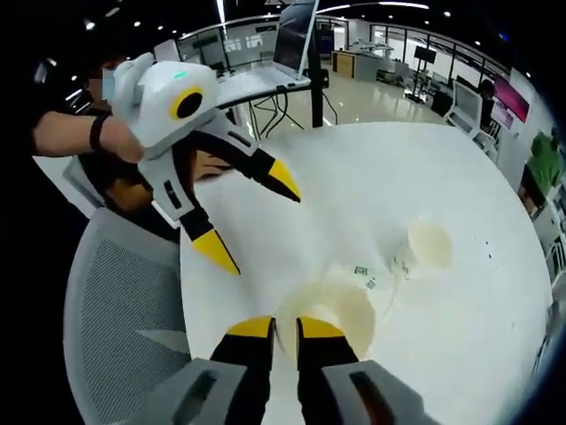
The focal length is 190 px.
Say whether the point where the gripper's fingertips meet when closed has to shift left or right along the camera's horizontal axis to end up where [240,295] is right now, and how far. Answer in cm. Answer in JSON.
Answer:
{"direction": "left", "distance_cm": 7.4}

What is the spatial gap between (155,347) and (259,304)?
7.51 inches

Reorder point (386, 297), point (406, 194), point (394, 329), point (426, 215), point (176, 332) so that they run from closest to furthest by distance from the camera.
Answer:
point (386, 297) < point (394, 329) < point (176, 332) < point (426, 215) < point (406, 194)

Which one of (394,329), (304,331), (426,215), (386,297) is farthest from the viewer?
(426,215)

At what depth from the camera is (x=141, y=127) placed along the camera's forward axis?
0.279ft

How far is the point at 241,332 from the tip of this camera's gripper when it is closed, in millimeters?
57

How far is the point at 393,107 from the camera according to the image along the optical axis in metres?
2.161

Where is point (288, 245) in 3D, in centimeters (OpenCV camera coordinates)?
(0.7, 3.0, 28.2)

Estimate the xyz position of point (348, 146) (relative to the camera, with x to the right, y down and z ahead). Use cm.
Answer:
(15.9, -19.7, 41.1)

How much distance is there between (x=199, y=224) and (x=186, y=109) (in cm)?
9.1

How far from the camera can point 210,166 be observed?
0.369 metres

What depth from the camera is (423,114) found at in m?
2.106

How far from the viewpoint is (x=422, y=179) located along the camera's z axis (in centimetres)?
33.7

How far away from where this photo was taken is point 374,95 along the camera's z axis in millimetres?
2465

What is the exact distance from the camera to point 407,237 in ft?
0.605

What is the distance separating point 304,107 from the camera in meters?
2.126

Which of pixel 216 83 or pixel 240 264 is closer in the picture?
pixel 216 83

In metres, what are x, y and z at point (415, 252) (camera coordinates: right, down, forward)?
(0.146, 0.030, 0.170)

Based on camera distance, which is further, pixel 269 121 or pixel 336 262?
pixel 269 121

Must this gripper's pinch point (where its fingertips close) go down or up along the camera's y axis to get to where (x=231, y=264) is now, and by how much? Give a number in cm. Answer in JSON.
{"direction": "up", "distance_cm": 2.3}

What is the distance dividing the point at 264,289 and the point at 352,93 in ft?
11.388

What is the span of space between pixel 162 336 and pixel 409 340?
1.220 feet

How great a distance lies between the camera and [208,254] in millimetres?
142

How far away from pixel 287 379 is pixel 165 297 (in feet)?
0.760

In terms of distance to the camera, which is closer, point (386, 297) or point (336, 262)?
point (386, 297)

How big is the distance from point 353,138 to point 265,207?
1.025ft

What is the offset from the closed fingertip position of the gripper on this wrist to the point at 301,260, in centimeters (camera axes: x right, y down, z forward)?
(1.3, -0.5, 13.9)
